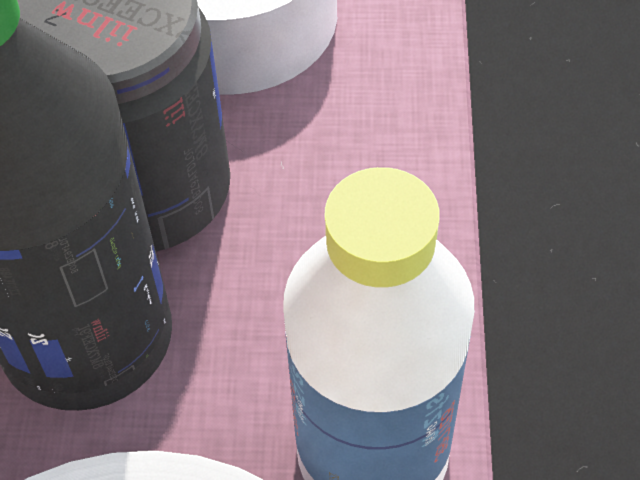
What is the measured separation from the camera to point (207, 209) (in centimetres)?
48.1

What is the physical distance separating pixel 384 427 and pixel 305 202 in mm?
164

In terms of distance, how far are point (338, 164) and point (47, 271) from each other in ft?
0.575

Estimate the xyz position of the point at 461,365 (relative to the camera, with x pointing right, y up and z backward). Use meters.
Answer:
(0.042, -0.038, -0.355)

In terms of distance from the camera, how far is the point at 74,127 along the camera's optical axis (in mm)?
343

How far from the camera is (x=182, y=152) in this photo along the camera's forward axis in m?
0.441

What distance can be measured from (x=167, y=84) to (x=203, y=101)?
0.022 meters

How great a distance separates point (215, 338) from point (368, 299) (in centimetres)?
15.7

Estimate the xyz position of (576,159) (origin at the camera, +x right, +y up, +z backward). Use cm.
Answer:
(34.4, 10.8, -158.9)

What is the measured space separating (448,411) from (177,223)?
0.152 metres

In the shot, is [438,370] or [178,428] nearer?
[438,370]

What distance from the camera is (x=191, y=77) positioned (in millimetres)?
422

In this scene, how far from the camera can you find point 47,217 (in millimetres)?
349

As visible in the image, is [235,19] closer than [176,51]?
No

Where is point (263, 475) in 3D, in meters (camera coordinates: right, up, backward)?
(-0.021, -0.086, -0.434)

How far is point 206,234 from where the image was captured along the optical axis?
49.3 centimetres

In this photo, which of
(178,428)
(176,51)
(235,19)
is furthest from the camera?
(235,19)

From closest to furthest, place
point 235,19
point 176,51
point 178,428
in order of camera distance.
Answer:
point 176,51
point 178,428
point 235,19

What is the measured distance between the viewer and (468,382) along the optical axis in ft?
1.487

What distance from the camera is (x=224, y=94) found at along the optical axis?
53.5 centimetres

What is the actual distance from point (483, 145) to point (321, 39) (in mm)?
1090

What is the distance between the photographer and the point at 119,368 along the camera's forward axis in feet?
1.427

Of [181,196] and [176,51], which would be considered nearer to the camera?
[176,51]
